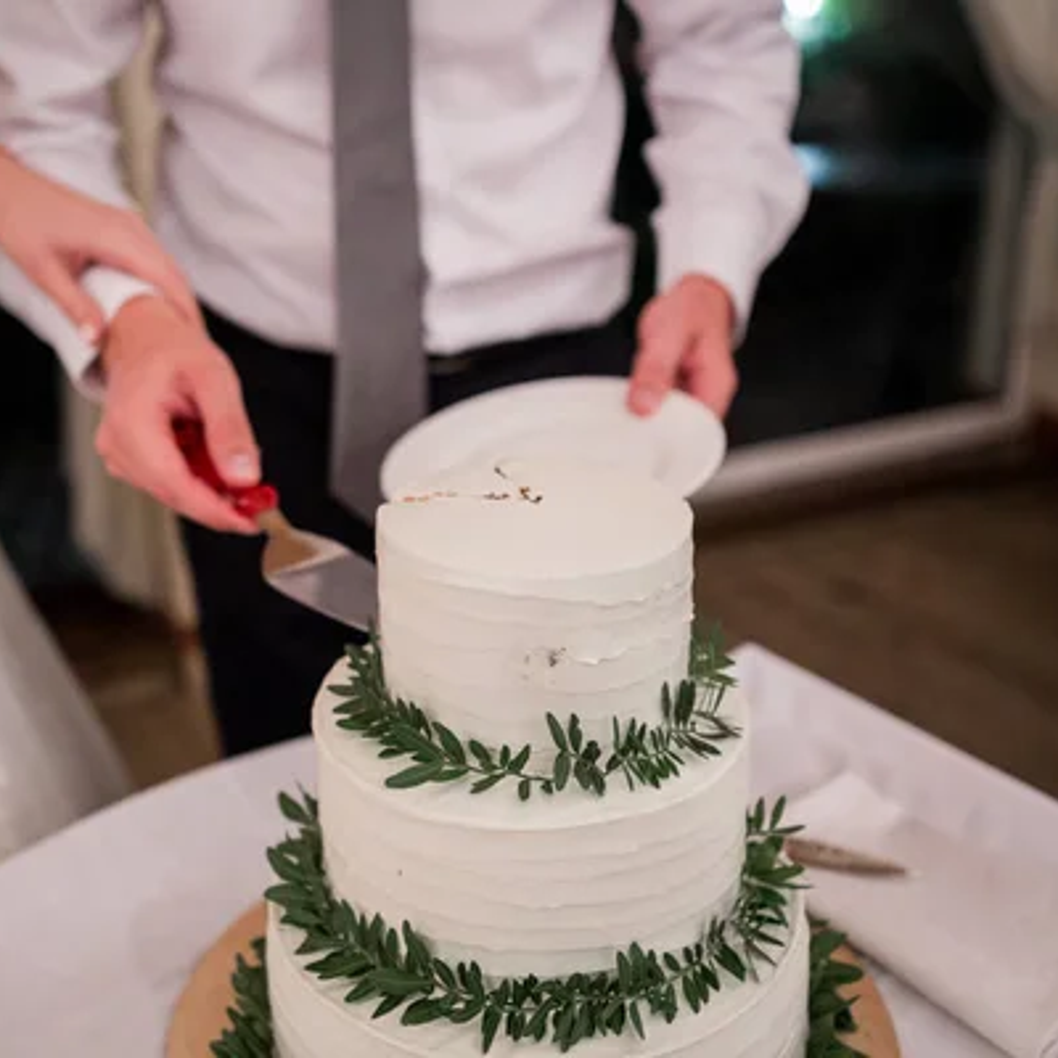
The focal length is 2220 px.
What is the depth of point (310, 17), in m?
1.409
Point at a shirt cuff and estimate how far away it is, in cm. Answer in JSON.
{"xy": [40, 318], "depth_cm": 139.3}
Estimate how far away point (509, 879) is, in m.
0.997
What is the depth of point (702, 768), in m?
1.013
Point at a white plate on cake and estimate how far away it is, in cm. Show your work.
Pixel: (564, 435)
Edge pixels: (390, 450), (723, 432)
Apparent size = sqrt((723 - 390)^2 + (450 - 432)^2) = 333 px
True size ≈ 19.8 cm
Distance from the camera = focal length * true size / apparent size = 2220 * 19.8 / 333 = 132.0 cm
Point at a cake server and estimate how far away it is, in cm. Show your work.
Pixel: (292, 546)
Edge pixels: (175, 432), (371, 620)
Apparent size = sqrt((371 - 175)^2 + (620 - 432)^2) = 272 px
True size ≈ 14.7 cm
Distance from the camera = focal length * true size / apparent size = 2220 * 14.7 / 272 = 120.0 cm
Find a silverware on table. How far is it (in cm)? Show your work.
Pixel: (839, 860)
Edge pixels: (784, 847), (908, 871)
Apparent size = sqrt((908 - 784)^2 + (871 - 847)^2) = 126 px
True size ≈ 7.0 cm
Distance from the camera = focal length * true size / apparent size = 2220 * 7.0 / 126 = 123.3 cm
